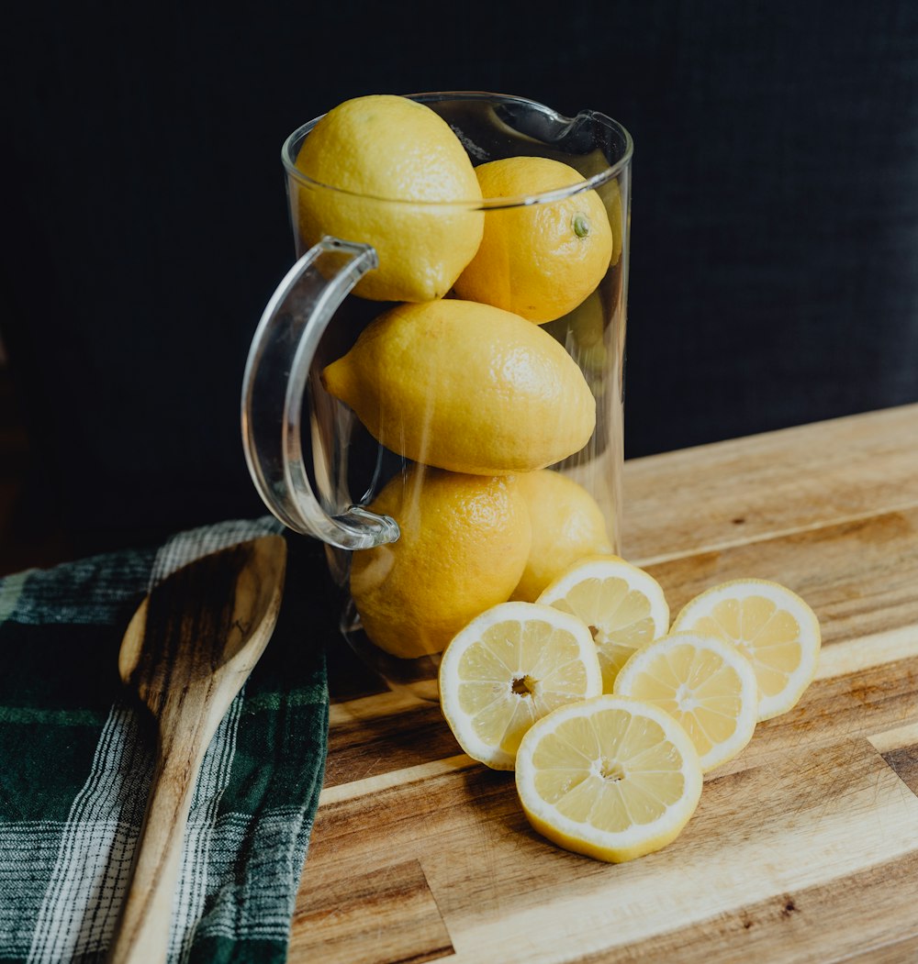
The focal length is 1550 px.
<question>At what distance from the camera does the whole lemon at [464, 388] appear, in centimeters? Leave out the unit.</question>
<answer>51.4</answer>
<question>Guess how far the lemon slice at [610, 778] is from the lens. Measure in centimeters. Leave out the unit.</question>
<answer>51.1</answer>
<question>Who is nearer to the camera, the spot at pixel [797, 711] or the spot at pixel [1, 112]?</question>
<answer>spot at pixel [797, 711]</answer>
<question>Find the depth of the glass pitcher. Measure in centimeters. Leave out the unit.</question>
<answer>51.3</answer>
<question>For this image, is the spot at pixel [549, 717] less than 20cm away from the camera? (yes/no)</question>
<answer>no</answer>
